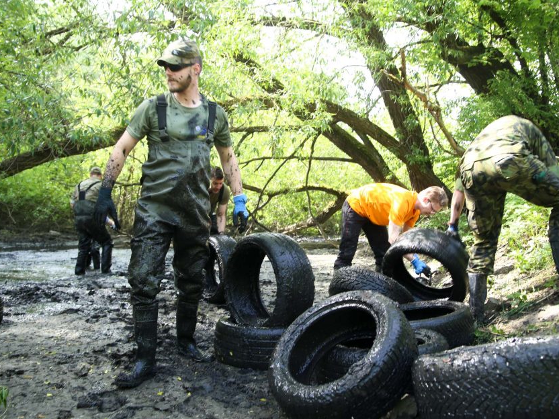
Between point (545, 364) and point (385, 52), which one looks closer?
point (545, 364)

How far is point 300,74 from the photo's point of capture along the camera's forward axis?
381 inches

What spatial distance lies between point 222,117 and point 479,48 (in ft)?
24.4

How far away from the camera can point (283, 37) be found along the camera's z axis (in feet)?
33.7

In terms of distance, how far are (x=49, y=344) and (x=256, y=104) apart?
6.18 m

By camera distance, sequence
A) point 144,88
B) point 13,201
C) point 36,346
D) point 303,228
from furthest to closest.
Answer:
point 13,201
point 303,228
point 144,88
point 36,346

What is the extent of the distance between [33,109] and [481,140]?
20.4 ft

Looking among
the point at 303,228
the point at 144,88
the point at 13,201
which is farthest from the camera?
the point at 13,201

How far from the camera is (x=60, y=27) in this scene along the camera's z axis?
33.1 ft

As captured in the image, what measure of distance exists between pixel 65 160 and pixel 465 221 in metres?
9.35

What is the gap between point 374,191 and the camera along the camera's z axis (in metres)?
6.86

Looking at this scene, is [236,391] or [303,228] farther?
[303,228]

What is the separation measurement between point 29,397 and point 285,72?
738 centimetres

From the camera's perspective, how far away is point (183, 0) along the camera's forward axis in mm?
8270

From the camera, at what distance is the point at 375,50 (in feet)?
31.5

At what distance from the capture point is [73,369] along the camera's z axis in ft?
14.0

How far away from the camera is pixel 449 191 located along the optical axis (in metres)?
11.3

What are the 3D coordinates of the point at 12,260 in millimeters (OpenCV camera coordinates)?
(-6575, 1265, 13130)

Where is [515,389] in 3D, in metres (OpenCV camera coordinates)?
(1.19, 0.91, 2.65)

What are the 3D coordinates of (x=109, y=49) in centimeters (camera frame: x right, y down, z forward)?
(-293, -277, 919)

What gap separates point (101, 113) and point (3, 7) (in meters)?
2.12

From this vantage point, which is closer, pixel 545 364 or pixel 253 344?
pixel 545 364

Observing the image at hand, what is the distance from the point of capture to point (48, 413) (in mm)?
3411
